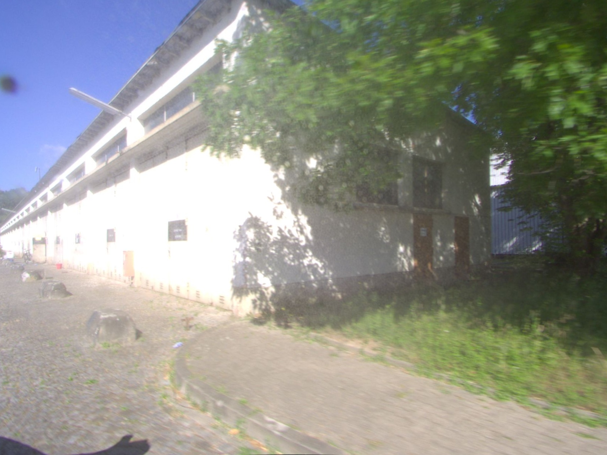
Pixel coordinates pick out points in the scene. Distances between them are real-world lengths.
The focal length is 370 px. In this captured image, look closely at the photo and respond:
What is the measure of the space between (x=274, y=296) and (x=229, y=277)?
3.31ft

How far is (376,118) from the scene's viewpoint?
249 cm

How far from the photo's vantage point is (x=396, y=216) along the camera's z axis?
9.22 metres

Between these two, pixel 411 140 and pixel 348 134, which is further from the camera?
pixel 348 134

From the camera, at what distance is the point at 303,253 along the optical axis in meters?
7.17

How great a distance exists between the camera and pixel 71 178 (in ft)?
65.1

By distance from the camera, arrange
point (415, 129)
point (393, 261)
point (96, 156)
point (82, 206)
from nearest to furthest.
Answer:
point (415, 129)
point (393, 261)
point (96, 156)
point (82, 206)

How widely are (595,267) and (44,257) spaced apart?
31048 mm

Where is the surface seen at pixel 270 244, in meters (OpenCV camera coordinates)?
(-0.60, 0.29, 6.65)

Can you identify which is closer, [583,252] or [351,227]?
[351,227]

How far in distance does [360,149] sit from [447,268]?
802 centimetres

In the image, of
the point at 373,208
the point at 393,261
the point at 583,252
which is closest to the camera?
the point at 373,208

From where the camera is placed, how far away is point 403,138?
2971mm

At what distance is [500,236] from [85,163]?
22241mm

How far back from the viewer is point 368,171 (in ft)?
13.3

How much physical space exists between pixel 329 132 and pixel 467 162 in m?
10.2

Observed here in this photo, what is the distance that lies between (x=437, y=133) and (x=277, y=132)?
129 centimetres

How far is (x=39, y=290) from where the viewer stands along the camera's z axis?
424 inches

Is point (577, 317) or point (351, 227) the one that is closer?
point (577, 317)

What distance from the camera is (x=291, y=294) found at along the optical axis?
6962mm

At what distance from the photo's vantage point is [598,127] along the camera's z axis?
10.0 ft

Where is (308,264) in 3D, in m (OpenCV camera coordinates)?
(0.09, 0.69, 7.24)

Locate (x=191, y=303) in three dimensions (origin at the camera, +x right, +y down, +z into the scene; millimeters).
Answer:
(-2453, 1608, 8032)
